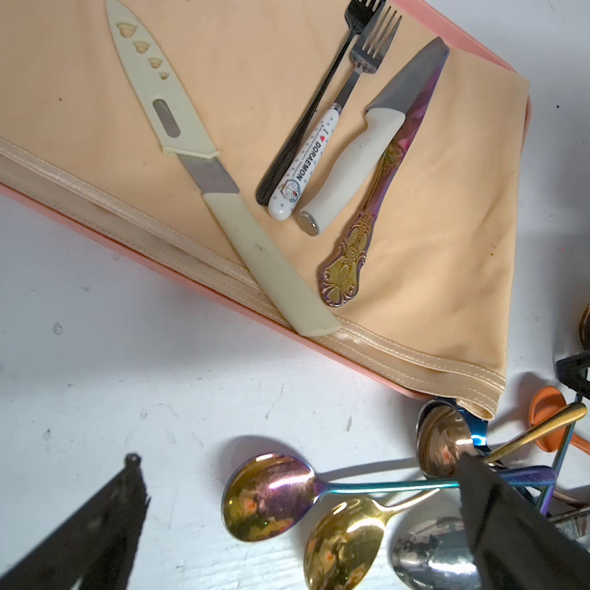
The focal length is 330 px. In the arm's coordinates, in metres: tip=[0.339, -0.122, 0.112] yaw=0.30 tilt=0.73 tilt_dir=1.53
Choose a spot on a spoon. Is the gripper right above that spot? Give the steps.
Spoon: at (273, 488)
Spot straight below the gripper: (253, 421)
Offset right in the image ~ 0.008 m
Offset up in the image ~ -0.028 m
Image right, in the arm's axes = (cos(yaw), sin(yaw)) = (cos(0.30), sin(0.30)) = (0.955, 0.296)
Image up, in the arm's axes = (-sin(yaw), cos(yaw)) = (-0.296, 0.955)
Move = offset right * image right + offset up * image up = 0.008 * (0.955, 0.296) + (-0.028) * (-0.296, 0.955) = (0.016, -0.024) m
New position = tip + move = (0.339, -0.122) + (0.016, -0.024) = (0.355, -0.146) m
Distance to move = sqrt(0.016**2 + (-0.024)**2) = 0.029 m
Lined up (within 0.02 m)? 0.029 >= 0.02, so no
